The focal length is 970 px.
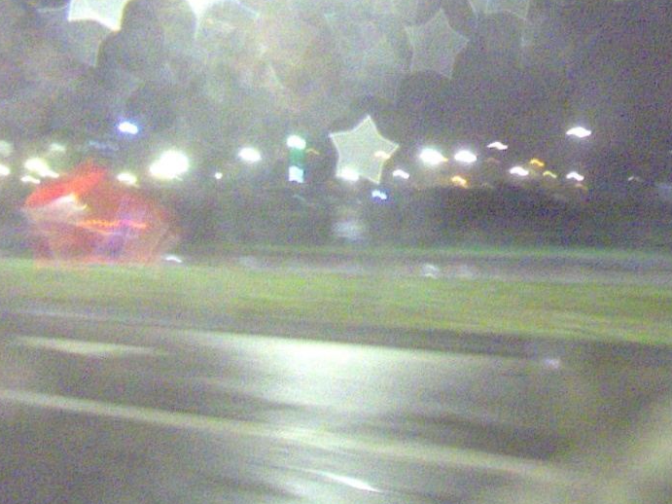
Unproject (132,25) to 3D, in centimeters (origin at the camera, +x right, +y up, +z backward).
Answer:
(-620, 679, -3010)

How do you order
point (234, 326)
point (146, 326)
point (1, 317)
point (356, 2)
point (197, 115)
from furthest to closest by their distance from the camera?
point (197, 115)
point (356, 2)
point (1, 317)
point (146, 326)
point (234, 326)

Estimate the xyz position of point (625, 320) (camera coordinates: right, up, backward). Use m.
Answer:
(2.91, -0.67, -9.59)

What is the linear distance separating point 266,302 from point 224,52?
20229mm

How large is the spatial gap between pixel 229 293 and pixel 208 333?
10.6ft

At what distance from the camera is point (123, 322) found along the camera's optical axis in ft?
36.4

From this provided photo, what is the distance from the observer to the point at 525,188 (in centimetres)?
6945

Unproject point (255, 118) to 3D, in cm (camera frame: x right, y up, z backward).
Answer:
(-257, 423, -3155)

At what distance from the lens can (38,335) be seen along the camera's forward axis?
10.7 m

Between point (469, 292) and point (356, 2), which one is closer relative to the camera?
point (469, 292)

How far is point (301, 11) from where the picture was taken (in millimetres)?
31093

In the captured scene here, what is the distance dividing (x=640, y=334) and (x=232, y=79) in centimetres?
2536

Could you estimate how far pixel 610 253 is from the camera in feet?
87.2

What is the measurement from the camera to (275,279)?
15.4 meters

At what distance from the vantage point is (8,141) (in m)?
37.0

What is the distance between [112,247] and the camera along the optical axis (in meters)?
28.9

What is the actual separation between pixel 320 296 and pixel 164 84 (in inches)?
823

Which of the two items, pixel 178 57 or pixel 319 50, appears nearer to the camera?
pixel 319 50

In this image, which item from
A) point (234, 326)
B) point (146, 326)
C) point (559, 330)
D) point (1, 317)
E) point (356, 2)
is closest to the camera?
point (559, 330)

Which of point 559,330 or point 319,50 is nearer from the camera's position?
point 559,330

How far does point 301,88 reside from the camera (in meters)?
30.3

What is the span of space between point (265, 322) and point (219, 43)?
21759 mm

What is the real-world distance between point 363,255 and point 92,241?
311 inches
